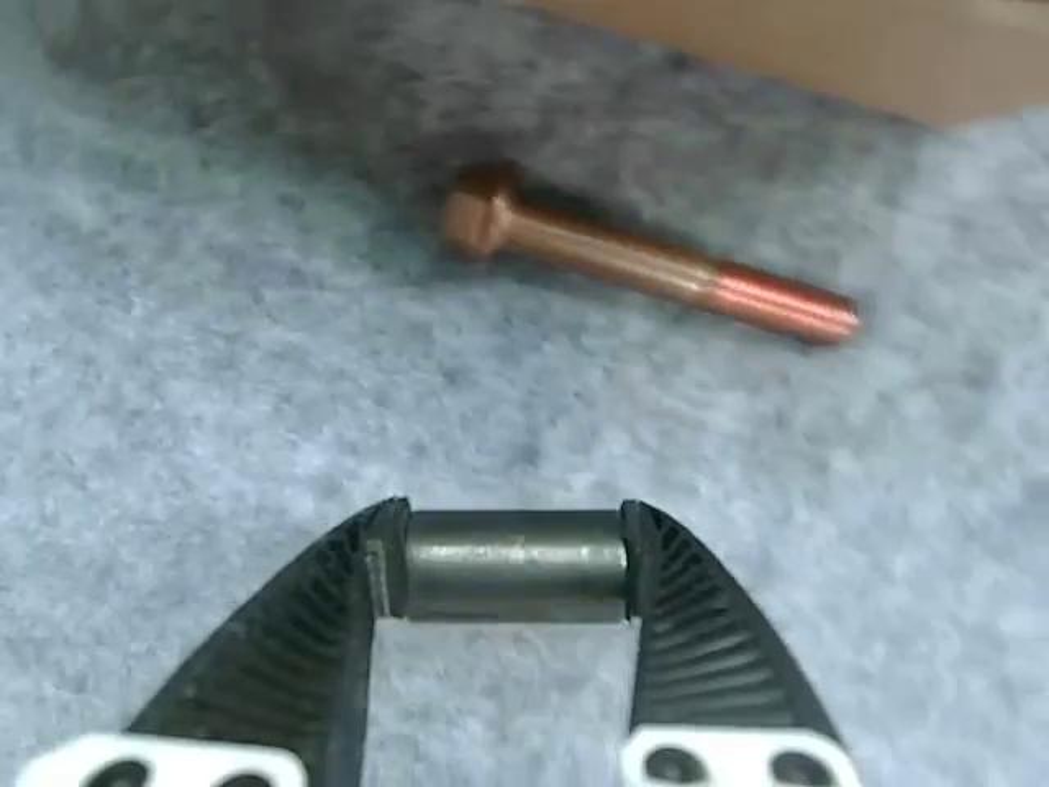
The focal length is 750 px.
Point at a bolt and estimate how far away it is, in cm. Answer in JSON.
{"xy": [640, 271], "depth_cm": 12.7}
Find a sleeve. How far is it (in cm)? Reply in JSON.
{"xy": [512, 571], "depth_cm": 10.9}
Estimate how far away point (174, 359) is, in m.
0.144
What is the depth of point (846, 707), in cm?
14.8
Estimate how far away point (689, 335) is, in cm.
13.6
